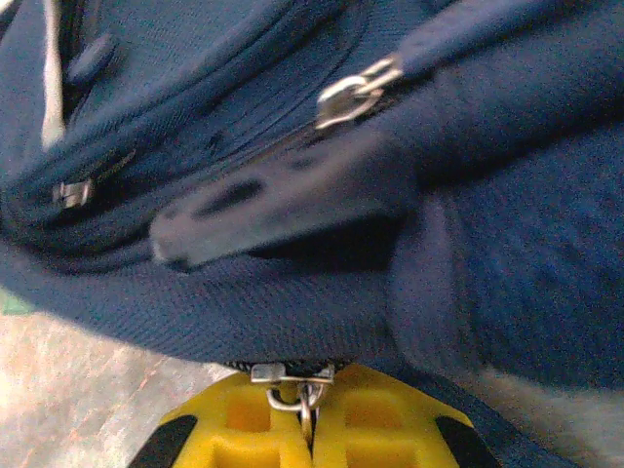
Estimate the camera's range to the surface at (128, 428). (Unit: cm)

About 26.6 cm

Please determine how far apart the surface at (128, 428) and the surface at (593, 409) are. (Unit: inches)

About 10.9 in

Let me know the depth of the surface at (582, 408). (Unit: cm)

About 11.7 cm

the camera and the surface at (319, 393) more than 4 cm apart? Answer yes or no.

Yes

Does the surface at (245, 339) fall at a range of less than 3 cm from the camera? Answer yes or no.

No

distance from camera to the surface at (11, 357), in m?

About 0.415 m

